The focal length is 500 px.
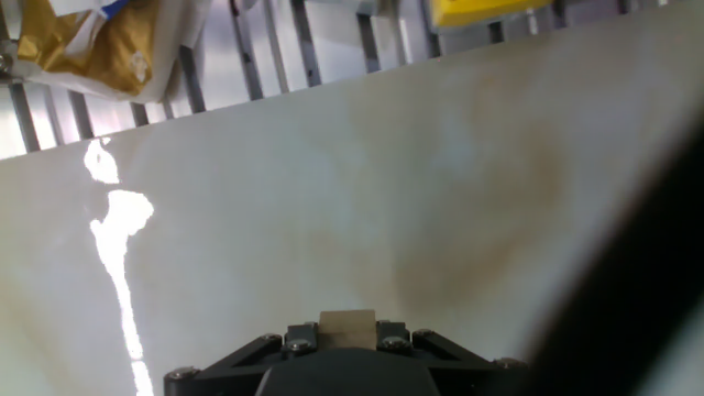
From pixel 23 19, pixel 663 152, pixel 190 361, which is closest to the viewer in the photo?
pixel 23 19

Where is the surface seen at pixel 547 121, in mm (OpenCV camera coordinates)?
(122, -46, 316)

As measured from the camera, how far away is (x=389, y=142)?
324 mm

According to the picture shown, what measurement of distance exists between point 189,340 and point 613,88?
12.82 inches

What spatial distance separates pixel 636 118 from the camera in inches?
12.32

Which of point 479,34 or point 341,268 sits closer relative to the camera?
point 479,34

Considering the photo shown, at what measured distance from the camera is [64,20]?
28.2 cm

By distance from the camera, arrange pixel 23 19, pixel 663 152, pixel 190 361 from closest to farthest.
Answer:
pixel 23 19, pixel 663 152, pixel 190 361

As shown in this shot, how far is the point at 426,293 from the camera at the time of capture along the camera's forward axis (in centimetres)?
33.5

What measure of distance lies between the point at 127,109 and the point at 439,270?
23.4 centimetres

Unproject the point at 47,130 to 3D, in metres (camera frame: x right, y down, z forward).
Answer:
(-0.206, -0.042, 0.335)

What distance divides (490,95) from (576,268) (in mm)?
127

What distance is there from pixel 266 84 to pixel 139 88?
0.252 feet

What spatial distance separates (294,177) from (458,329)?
0.151 meters

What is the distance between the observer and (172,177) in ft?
1.098

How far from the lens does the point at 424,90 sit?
31.8cm

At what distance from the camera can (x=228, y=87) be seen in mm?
326

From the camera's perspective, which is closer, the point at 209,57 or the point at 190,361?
the point at 209,57

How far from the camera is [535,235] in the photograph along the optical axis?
12.83 inches

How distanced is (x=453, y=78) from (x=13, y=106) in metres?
0.292

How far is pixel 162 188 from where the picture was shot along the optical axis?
336 mm

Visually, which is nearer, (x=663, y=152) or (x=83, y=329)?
(x=663, y=152)

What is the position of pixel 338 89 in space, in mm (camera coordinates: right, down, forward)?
(-11, -67, 321)
